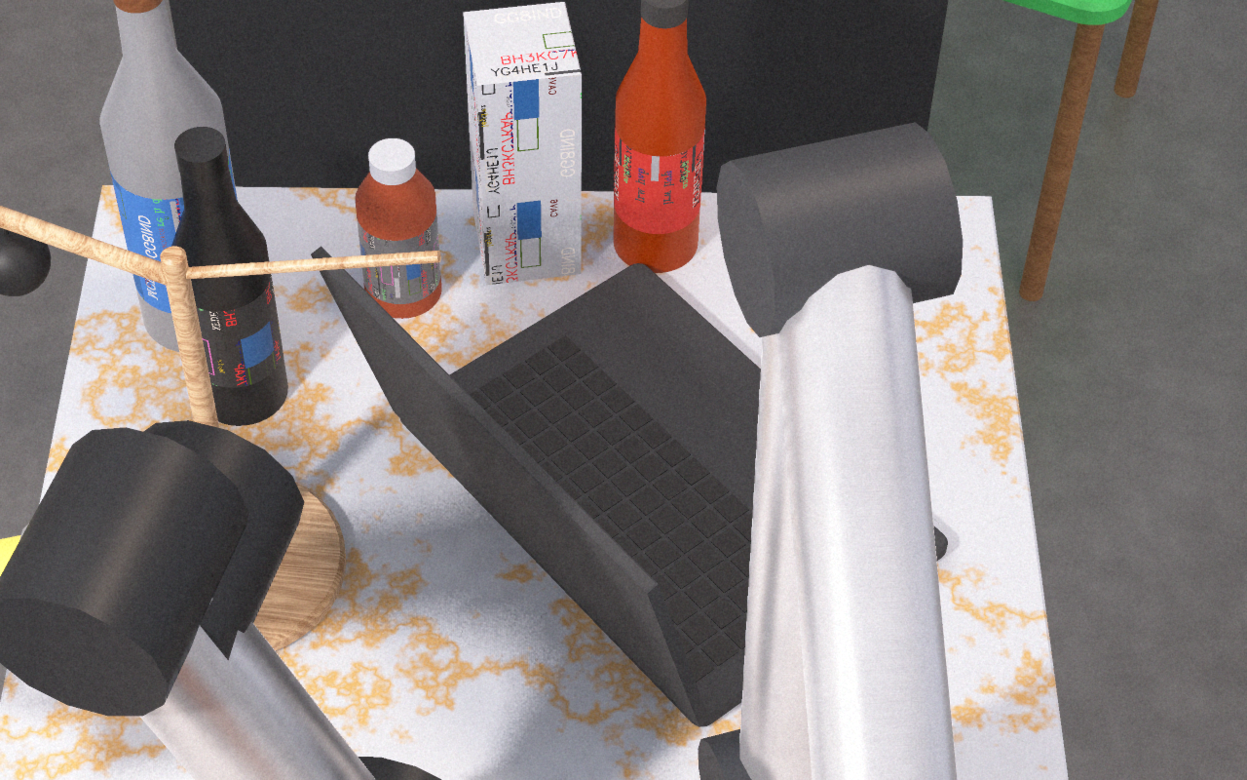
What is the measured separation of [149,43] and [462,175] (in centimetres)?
76.4

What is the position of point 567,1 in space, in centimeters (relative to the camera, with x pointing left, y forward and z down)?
(4.7, 199.3, -32.9)

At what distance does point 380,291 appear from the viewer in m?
1.595

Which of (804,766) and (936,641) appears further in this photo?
(804,766)

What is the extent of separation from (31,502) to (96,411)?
1.055 m

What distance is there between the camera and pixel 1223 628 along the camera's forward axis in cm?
248.4

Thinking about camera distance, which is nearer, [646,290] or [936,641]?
[936,641]

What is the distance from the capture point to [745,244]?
3.109ft

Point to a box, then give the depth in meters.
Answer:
(525, 140), 1.530 meters

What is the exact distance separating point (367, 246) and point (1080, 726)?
1.142 meters

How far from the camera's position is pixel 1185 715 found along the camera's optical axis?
2416 mm

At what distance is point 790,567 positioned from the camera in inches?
42.50

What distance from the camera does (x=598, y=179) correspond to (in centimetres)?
216.0

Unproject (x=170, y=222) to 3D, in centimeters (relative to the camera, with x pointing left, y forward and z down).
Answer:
(28.7, 149.1, -10.6)

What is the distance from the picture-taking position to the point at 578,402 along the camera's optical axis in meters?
1.552

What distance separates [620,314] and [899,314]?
0.683 meters

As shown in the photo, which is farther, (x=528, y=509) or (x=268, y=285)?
(x=268, y=285)

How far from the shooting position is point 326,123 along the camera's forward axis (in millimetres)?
2105
